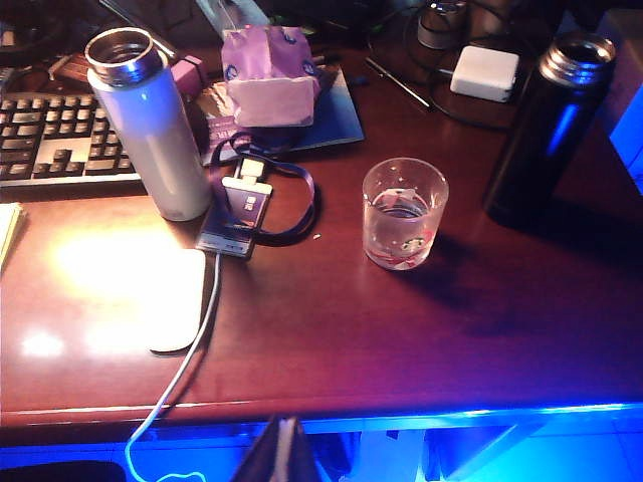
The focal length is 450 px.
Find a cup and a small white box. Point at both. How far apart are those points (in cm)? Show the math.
Cup: at (405, 191), depth ≈ 45.8 cm
Small white box: at (485, 70), depth ≈ 61.9 cm
Difference across the image ≈ 22.5 cm
Depth difference = 61.9 - 45.8 = 16.1 cm
Straight-line distance = √(difference across the image² + depth difference²) = √(22.5² + 16.1²) = 27.7 cm
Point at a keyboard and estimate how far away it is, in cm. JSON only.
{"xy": [58, 140], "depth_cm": 55.8}
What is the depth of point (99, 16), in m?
0.708
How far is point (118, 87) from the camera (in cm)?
37.3
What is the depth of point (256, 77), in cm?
51.7
